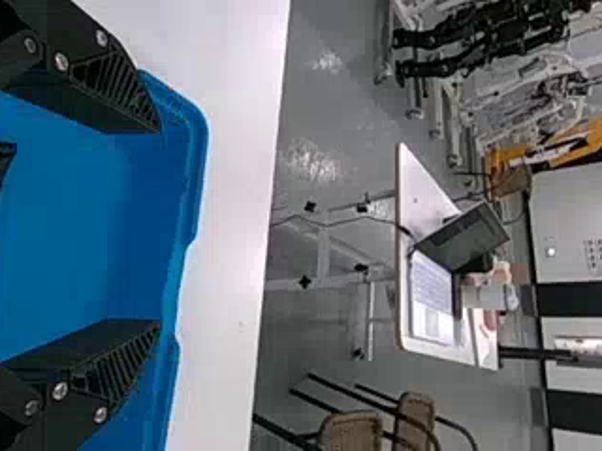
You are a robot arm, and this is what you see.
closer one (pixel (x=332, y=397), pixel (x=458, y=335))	Pixel (x=458, y=335)
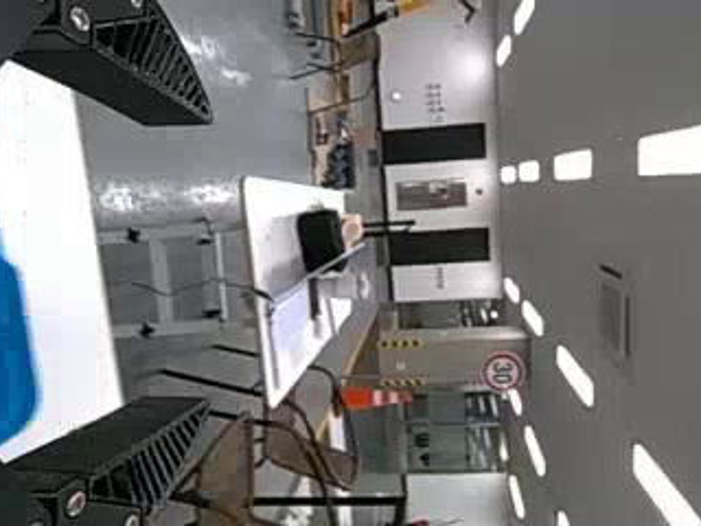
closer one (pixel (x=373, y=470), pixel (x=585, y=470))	Pixel (x=585, y=470)
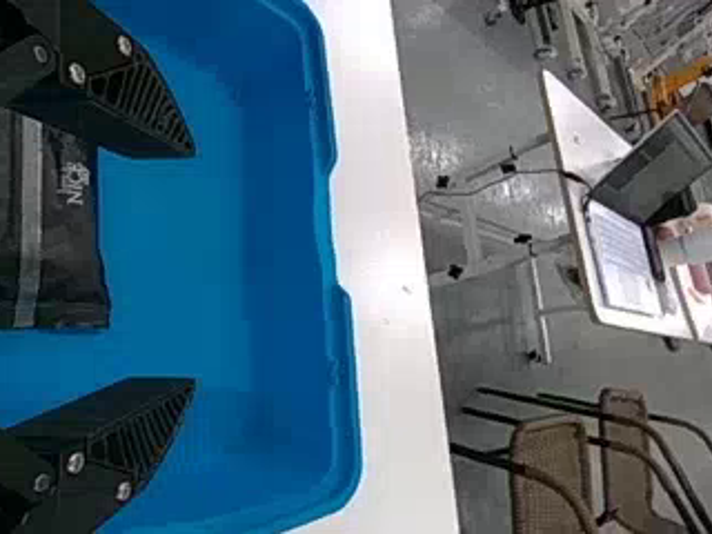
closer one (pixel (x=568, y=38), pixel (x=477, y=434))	Pixel (x=477, y=434)
